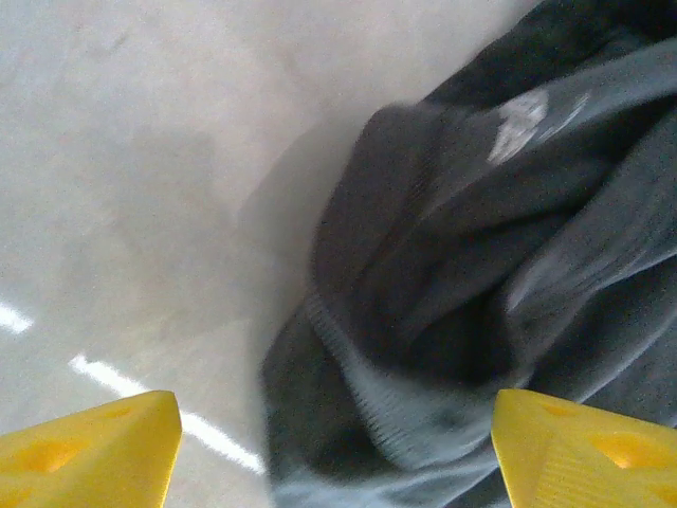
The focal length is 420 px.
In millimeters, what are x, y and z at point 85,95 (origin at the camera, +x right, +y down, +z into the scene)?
(-66, -43, 110)

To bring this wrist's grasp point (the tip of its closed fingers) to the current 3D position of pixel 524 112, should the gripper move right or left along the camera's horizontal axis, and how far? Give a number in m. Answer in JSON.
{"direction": "right", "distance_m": 0.050}

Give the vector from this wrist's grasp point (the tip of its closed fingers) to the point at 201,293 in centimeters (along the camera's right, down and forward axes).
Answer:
(-4.2, -2.3, 3.9)

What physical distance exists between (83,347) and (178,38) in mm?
94

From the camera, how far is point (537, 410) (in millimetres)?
77

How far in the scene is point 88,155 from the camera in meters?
0.11

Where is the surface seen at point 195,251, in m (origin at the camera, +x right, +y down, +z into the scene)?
(-0.043, -0.001, 0.129)

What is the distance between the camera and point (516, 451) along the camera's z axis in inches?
3.27

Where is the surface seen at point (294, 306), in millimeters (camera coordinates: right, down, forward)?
(-13, 18, 144)

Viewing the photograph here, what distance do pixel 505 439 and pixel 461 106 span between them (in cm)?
11.1

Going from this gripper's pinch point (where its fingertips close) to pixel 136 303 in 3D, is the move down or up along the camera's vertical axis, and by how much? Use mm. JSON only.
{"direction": "up", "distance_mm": 21}

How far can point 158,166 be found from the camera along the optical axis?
4.74 inches

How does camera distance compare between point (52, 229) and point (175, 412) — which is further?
point (52, 229)

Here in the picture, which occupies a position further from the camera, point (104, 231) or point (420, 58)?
point (420, 58)

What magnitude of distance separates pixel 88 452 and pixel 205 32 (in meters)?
0.11

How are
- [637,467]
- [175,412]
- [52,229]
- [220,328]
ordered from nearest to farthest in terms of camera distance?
[637,467], [175,412], [52,229], [220,328]

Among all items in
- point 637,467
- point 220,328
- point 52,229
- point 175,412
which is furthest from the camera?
point 220,328

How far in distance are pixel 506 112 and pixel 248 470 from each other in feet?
0.48

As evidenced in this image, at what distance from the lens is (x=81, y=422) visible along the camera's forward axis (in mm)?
74

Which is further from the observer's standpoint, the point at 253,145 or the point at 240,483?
the point at 240,483

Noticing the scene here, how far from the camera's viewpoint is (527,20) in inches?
6.08

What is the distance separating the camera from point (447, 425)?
0.11 meters

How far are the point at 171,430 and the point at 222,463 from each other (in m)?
0.07

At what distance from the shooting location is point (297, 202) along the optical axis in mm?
138

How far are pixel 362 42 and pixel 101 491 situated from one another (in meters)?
0.14

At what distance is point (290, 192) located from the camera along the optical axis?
13.6 centimetres

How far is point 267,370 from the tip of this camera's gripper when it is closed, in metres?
0.06
